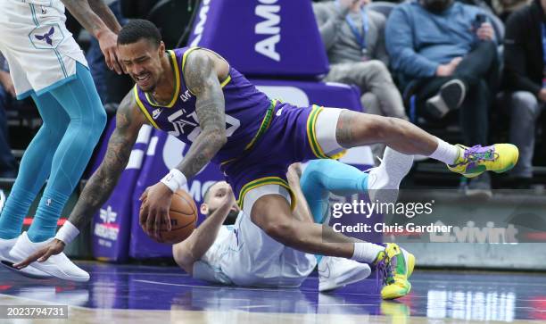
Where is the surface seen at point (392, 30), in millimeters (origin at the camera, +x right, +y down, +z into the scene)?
(1045, -1142, 15119)

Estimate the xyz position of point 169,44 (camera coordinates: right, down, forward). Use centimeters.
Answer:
(-88, -99, 1463)

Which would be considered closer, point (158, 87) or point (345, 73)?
point (158, 87)

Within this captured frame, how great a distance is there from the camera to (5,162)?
1346cm

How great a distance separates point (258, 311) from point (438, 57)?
720 centimetres

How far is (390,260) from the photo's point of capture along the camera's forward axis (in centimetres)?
955

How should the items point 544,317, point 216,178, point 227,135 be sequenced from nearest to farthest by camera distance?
point 544,317 → point 227,135 → point 216,178

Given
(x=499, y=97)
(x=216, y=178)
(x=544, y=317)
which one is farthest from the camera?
(x=499, y=97)

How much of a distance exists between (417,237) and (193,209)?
3962 mm

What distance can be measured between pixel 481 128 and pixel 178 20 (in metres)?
2.67

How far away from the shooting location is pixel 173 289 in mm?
9881

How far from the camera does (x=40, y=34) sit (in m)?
10.3

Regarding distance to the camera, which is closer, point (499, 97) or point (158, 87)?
point (158, 87)

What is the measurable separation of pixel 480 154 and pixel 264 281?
61.4 inches

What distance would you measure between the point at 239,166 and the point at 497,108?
5.58 m

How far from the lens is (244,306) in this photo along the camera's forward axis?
28.3ft

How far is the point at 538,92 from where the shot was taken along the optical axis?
14773 millimetres

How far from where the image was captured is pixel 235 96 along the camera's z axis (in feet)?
32.4

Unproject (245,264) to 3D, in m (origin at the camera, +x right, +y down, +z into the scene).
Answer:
(-0.16, 0.61, 10.38)

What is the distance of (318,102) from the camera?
1295 centimetres

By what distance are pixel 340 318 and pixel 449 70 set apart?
6884 mm

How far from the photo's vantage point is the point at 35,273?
1007 centimetres
